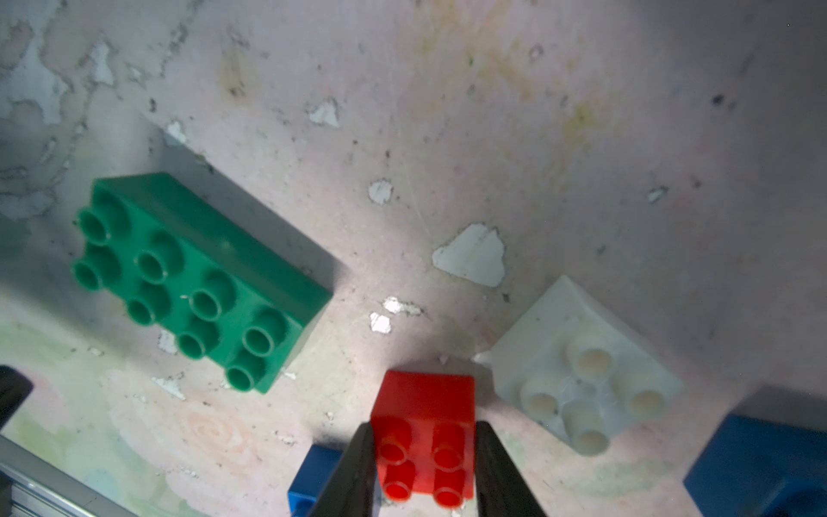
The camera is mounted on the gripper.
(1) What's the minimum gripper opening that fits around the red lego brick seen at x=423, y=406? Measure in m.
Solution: Around 0.030 m
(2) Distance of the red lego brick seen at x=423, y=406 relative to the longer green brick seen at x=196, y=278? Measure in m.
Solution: Around 0.074 m
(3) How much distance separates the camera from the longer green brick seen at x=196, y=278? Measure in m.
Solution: Around 0.080 m
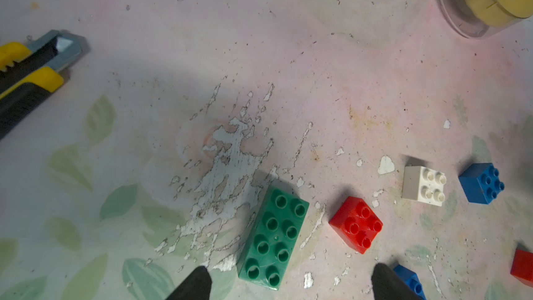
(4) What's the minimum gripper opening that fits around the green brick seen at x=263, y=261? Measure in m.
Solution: Around 0.034 m
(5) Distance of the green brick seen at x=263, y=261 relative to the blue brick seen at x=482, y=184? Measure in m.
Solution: Around 0.238 m
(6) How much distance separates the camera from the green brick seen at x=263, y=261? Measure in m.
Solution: Around 0.148 m
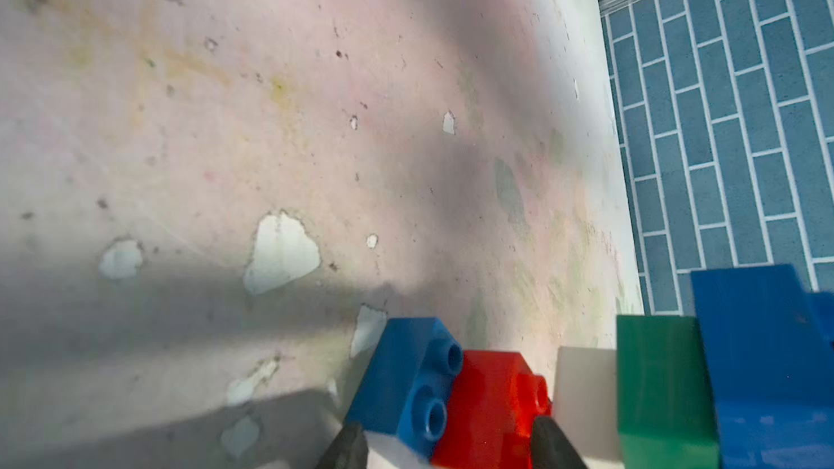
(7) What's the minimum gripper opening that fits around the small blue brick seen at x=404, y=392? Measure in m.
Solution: Around 0.023 m
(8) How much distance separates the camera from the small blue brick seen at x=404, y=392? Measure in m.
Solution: Around 0.093 m
